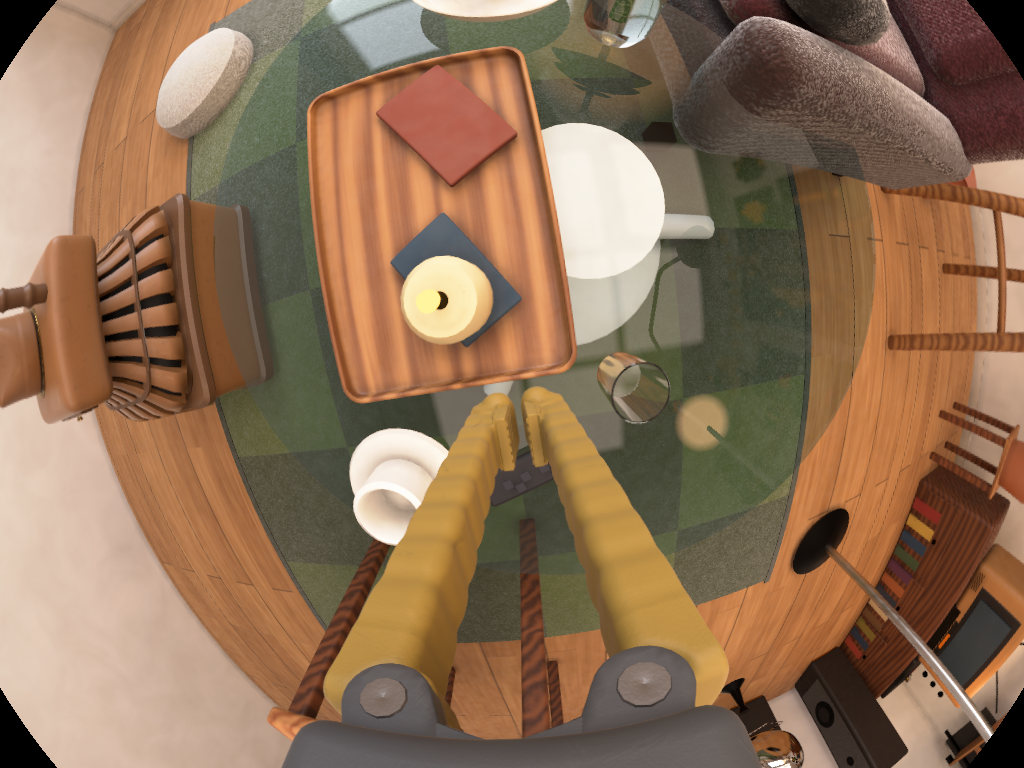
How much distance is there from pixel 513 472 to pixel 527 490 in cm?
3.8

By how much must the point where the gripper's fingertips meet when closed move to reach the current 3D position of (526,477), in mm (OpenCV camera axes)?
(16, 113, 286)

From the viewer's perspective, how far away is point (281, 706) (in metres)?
1.72

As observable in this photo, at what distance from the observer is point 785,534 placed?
1159mm

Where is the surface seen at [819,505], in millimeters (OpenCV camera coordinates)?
(1381, 546, 1128)

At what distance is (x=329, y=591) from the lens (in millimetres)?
1222

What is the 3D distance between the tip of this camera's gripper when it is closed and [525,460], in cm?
29.7

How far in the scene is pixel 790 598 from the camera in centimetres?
128.3

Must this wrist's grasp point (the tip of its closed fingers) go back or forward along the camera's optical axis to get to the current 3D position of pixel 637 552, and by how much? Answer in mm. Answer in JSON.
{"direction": "back", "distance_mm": 152}

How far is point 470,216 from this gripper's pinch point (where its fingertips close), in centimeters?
33.3

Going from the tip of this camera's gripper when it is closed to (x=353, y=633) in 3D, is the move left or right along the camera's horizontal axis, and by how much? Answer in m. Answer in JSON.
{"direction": "left", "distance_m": 0.042}

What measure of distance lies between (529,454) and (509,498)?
0.08 metres

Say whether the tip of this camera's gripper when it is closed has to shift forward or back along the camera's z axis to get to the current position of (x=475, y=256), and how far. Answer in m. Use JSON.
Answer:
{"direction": "forward", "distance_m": 0.210}

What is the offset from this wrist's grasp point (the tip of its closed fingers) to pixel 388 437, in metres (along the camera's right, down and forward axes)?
(-0.192, 0.056, 0.284)

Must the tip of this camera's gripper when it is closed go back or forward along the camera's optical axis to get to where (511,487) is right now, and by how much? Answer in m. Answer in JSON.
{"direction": "forward", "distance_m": 0.291}

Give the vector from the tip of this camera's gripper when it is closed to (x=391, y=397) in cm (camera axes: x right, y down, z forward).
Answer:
(-17.5, -0.6, 25.5)

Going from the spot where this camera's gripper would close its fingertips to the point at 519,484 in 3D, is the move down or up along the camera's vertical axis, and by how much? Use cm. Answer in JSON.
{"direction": "down", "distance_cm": 12.5}

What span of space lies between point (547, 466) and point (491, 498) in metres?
0.10

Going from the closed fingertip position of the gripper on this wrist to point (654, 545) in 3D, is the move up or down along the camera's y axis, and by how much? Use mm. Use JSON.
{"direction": "down", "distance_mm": 17}

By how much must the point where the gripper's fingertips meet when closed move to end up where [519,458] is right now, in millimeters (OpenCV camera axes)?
(6, 84, 287)
